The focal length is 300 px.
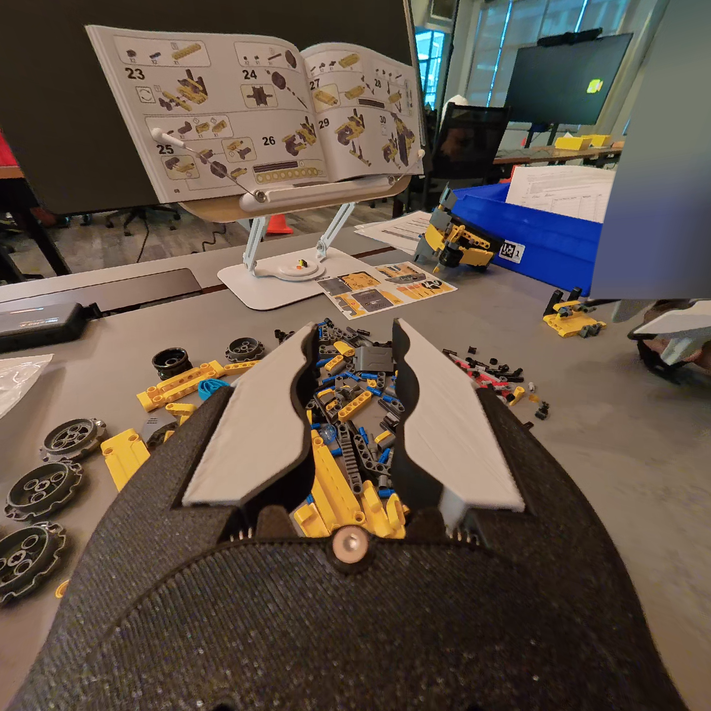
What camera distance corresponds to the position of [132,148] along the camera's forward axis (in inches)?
9.89

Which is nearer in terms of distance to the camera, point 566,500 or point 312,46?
point 566,500

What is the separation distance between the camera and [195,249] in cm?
259.6

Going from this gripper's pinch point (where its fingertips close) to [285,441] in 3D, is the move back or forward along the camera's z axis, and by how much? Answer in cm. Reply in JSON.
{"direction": "back", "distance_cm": 7.7}

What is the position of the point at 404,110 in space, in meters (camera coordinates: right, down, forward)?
(0.067, -0.332, 0.403)

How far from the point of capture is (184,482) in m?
0.066

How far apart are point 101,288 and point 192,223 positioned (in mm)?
3357

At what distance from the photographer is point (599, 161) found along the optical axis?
356.4 centimetres

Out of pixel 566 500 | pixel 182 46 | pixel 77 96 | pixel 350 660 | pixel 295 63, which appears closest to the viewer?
pixel 350 660

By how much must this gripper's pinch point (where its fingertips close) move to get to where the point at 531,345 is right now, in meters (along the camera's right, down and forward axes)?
(0.208, 0.002, 0.200)

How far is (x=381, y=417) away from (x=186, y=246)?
300.2cm

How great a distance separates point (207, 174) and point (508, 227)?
45.0 cm

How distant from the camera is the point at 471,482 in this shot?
0.067 metres

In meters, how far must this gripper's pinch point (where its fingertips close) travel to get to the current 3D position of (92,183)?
0.261

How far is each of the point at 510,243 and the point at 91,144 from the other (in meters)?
0.543

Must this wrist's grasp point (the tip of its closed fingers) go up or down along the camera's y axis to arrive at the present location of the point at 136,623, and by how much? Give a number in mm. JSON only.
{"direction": "down", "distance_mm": 53}

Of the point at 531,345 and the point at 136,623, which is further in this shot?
the point at 531,345

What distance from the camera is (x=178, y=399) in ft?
0.902

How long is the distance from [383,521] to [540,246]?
0.479m

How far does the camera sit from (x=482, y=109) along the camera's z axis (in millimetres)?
1728

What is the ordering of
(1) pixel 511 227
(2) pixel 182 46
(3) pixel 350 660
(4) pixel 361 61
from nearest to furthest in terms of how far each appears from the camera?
1. (3) pixel 350 660
2. (2) pixel 182 46
3. (4) pixel 361 61
4. (1) pixel 511 227

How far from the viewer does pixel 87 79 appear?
23.1cm

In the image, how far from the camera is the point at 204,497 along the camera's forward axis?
0.063 meters

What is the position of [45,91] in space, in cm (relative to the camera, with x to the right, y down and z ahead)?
(-22.9, -19.5, 22.0)

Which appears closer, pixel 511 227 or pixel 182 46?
pixel 182 46

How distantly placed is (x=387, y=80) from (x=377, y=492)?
0.468 m

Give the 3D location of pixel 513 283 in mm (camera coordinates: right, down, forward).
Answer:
(258, -118, 488)
